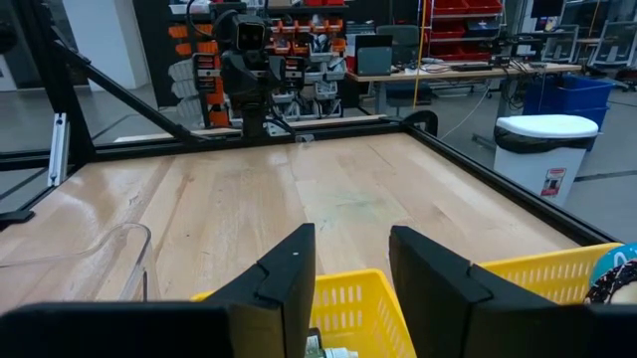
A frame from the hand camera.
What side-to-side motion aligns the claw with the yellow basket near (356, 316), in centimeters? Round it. 2 cm to the right.
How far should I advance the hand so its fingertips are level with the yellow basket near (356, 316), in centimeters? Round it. About 12 cm.
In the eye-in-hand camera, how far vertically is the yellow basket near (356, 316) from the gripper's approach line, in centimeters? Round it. 15 cm down.
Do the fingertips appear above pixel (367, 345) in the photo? Yes.
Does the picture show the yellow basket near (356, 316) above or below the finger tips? Below.
